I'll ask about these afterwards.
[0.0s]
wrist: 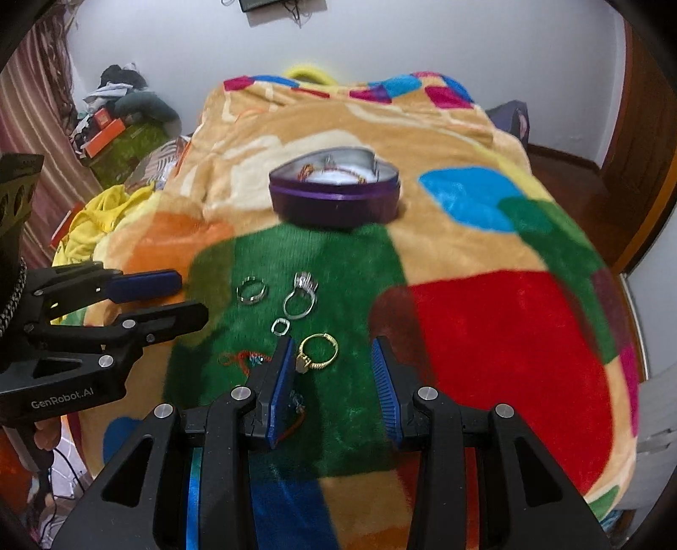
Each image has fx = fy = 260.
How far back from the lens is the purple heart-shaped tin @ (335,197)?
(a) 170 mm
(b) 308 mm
(a)
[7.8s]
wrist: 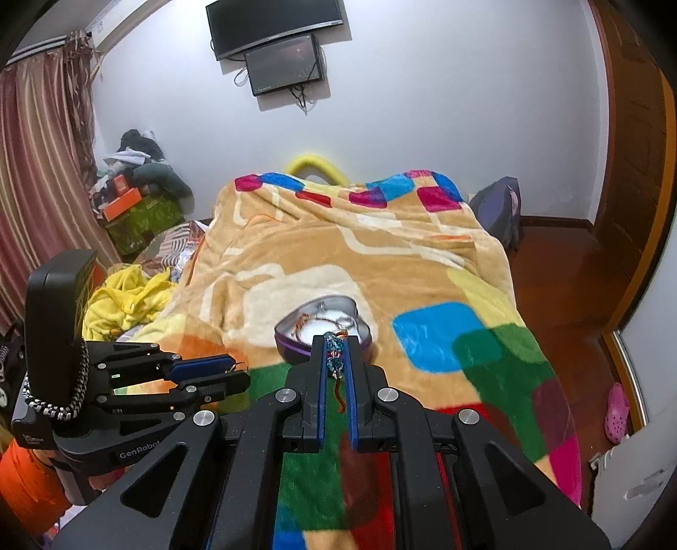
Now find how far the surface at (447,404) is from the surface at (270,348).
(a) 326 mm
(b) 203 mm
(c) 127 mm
(b)
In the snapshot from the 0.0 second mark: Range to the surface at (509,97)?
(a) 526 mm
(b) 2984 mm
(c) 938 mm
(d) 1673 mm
(c)
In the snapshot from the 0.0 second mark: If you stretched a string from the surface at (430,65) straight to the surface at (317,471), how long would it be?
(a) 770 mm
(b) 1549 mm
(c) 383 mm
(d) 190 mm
(b)
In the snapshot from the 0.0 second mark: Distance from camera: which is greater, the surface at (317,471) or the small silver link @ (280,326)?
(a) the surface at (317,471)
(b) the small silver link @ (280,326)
(b)
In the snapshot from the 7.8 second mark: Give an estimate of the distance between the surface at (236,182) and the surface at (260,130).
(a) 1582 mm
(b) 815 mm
(b)
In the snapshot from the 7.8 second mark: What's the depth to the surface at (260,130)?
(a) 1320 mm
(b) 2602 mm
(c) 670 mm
(a)
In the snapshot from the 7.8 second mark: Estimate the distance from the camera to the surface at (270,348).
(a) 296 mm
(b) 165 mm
(a)
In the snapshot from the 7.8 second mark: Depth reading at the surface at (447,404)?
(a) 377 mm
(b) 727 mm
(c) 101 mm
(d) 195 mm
(d)
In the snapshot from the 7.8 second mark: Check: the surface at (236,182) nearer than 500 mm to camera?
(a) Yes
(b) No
(b)
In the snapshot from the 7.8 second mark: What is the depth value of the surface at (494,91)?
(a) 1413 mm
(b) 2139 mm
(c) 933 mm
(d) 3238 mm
(c)
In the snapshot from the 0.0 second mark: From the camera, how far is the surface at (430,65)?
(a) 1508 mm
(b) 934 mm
(b)
